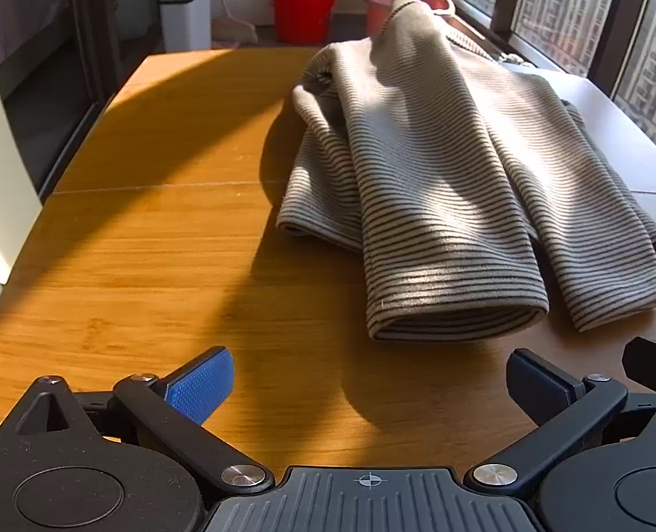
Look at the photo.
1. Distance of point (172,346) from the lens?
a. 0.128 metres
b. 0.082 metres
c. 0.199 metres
c
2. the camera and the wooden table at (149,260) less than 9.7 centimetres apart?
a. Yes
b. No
b
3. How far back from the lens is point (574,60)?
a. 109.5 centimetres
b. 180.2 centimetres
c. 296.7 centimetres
a
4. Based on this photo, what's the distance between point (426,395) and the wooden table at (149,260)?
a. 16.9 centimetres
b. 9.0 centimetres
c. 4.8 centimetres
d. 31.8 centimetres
a
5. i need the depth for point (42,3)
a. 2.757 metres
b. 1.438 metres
b
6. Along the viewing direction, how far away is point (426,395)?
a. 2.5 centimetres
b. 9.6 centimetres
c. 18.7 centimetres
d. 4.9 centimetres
c
